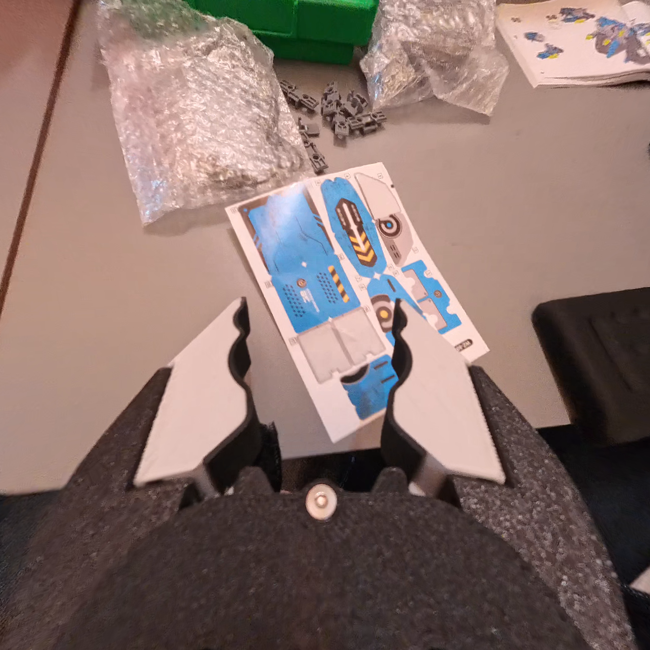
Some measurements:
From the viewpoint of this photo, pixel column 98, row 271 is 17 cm away.
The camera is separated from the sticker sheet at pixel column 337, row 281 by 19 cm.
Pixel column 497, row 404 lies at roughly 8 cm from the camera.
